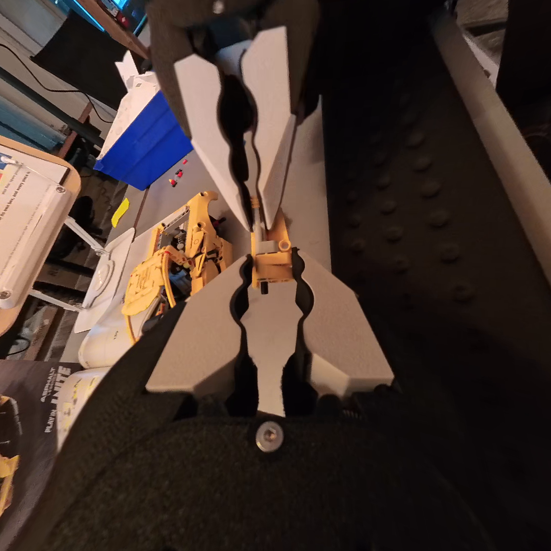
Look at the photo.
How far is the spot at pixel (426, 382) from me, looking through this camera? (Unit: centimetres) 6 cm.
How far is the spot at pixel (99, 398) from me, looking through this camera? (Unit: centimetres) 6 cm.
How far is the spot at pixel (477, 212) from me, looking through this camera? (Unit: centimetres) 12 cm.
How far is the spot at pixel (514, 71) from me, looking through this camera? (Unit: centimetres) 18 cm.
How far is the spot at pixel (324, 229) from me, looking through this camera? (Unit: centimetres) 21 cm.
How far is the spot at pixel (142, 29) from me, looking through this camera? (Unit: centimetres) 388 cm.
